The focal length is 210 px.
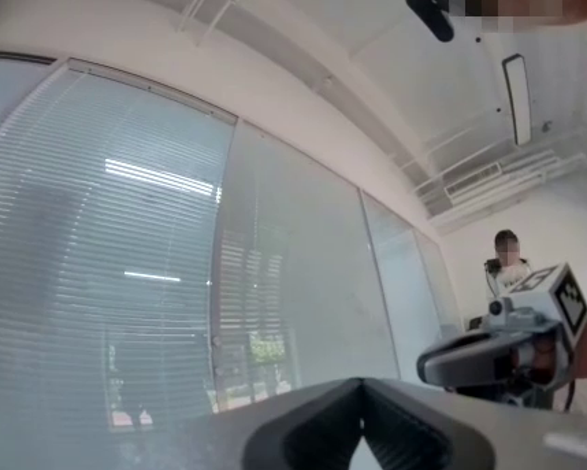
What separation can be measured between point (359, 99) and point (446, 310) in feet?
8.291

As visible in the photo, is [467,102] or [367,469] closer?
[367,469]

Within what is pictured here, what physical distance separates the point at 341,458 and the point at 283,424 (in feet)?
0.146

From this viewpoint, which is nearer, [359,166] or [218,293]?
[218,293]

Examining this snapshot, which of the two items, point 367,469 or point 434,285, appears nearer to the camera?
point 367,469

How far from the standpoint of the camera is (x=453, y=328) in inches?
69.36

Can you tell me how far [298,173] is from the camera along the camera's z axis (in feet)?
4.158

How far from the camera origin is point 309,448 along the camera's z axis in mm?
51

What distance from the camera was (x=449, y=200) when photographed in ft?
8.495

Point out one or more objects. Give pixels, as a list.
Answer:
- window blinds [55, 288]

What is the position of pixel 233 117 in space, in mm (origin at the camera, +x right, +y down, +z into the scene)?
(-355, -660, 1155)

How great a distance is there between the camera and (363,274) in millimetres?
1201

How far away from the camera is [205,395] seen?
1.705 ft

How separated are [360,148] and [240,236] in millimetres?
1728

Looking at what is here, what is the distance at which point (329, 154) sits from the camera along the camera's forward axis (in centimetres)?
158.3

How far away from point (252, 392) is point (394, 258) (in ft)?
4.597

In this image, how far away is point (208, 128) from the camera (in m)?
1.023

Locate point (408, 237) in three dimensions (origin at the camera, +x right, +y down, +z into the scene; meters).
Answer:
(1.146, -0.005, 1.885)
